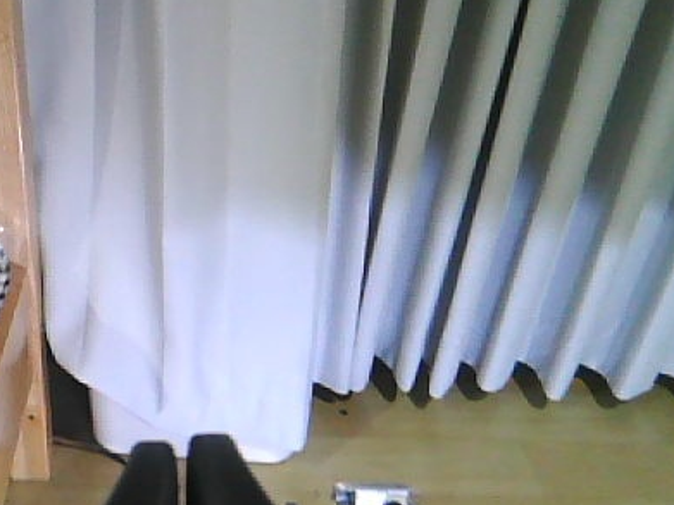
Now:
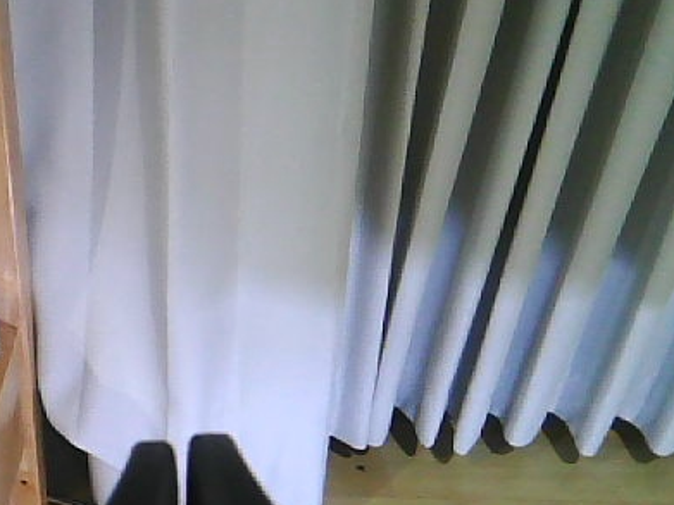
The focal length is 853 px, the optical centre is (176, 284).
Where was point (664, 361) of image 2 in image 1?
[625, 310]
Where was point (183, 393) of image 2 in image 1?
[178, 334]
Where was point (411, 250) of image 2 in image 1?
[387, 203]
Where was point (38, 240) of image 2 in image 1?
[45, 189]
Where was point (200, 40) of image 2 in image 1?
[192, 1]
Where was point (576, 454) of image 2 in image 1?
[544, 399]
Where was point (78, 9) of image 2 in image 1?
out of view
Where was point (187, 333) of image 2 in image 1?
[181, 275]
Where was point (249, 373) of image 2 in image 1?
[238, 314]
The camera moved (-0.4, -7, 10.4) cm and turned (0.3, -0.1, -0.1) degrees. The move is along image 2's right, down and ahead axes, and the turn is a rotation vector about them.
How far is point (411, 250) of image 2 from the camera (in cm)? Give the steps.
Match in image 1: (387, 203)
Lens distortion: small
Corrected for the turn = (387, 203) rotated by (-0.3, 0.1, 0.1) degrees = (389, 208)
Disparity in y = 208 - 250 = -42 px
Pixels from centre = 208 - 284 = -76 px
Depth = (focal length * move down - pixels from centre * move ahead) / disparity = (853 * (-7) - (-76) * 10.4) / (-42) = (-5971 - (-790.4)) / (-42) = -5180.6 / (-42) = 123.3 cm
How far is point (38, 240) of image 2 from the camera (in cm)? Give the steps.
Match in image 1: (45, 189)
Lens distortion: small
Corrected for the turn = (45, 189) rotated by (-0.3, 0.1, 0.1) degrees = (47, 193)
Disparity in y = 193 - 240 = -47 px
Pixels from centre = 193 - 284 = -91 px
Depth = (focal length * move down - pixels from centre * move ahead) / disparity = (853 * (-7) - (-91) * 10.4) / (-47) = (-5971 - (-946.4)) / (-47) = -5024.6 / (-47) = 106.9 cm
